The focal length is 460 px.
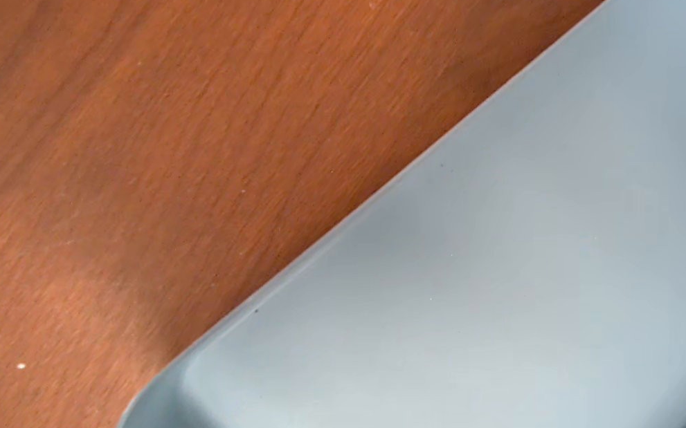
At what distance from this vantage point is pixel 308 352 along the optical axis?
173 millimetres

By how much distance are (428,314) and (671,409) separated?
0.438ft

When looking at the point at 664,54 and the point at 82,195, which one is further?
the point at 664,54

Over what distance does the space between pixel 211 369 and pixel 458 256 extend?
0.097 metres

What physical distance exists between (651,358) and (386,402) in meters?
0.126

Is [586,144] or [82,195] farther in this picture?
[586,144]

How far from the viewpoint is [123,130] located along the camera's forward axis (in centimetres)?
16.0

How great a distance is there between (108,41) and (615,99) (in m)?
0.185

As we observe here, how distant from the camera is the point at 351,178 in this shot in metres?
0.170

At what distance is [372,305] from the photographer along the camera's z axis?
17.5cm

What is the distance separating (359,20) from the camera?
166 millimetres

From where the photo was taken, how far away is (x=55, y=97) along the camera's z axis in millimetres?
157

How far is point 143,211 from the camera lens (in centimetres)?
16.3

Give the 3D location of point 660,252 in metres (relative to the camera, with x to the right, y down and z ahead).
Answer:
(0.144, 0.016, 0.190)

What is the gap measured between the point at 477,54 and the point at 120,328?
15.3 cm

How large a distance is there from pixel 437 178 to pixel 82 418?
0.142 meters

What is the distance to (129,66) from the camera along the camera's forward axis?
159 mm

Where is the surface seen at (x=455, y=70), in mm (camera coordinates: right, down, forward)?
(43, -50, 171)

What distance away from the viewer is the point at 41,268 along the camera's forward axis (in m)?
0.161

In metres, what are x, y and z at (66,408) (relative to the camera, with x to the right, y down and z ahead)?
(-0.087, 0.060, 0.165)
